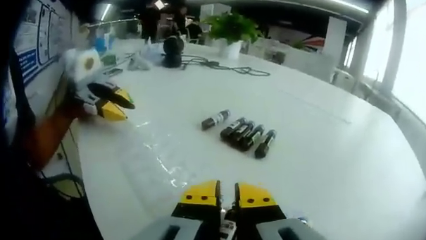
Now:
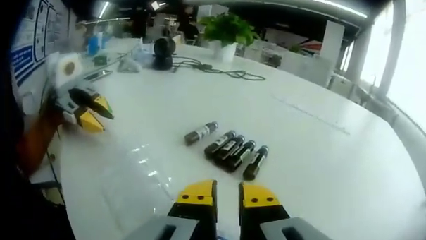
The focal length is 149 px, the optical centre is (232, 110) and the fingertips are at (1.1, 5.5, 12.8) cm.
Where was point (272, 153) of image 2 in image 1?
[280, 137]
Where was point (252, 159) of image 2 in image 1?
[262, 139]
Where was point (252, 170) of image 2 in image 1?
[263, 148]
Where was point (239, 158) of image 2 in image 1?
[251, 139]
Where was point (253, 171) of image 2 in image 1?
[263, 148]
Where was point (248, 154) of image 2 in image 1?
[258, 136]
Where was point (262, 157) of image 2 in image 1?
[270, 138]
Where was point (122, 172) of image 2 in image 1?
[143, 155]
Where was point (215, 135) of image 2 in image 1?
[228, 121]
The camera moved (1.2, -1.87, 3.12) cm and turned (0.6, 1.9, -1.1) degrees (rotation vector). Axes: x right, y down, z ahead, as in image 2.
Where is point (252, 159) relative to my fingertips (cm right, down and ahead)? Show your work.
In image 1: (262, 139)
Lens distortion: small
With the camera's turn undone = (262, 139) rotated by (-0.6, -1.9, 1.1) degrees = (256, 141)
Parallax in y = 141 - 159 = -18 px
Pixels from centre = 141 - 110 = 31 px
Depth = (focal length * move down - pixels from centre * move ahead) / parallax = (149 * (-1.87) - 31 * 3.12) / (-18) = (-278.63 - 96.72) / (-18) = -375.35 / (-18) = 20.9 cm
Right of the camera: about 2.9 cm
Down from the camera: about 7.1 cm
From the fingertips = (right, down, depth) - fingertips = (2.9, 7.1, 20.9) - (1.1, 5.5, 12.8) = (1.8, 1.6, 8.1) cm
Would the fingertips close on that exact spot? no
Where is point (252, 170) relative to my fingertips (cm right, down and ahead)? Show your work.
In image 1: (263, 148)
Lens distortion: too large to triangulate
Depth by eye: about 19.0 cm
Right of the camera: about 2.7 cm
Down from the camera: about 8.1 cm
From the fingertips = (right, down, depth) - fingertips = (2.7, 8.1, 19.0) - (1.1, 5.5, 12.8) = (1.6, 2.6, 6.2) cm
Would the fingertips close on that exact spot? no
